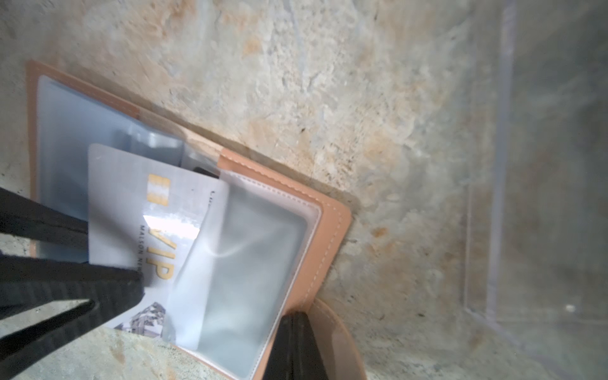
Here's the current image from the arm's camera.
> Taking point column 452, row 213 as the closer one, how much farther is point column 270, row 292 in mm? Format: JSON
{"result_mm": 20}
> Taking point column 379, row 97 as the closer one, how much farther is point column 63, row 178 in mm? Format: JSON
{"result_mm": 23}
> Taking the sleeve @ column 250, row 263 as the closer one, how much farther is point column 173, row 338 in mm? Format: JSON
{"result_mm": 21}
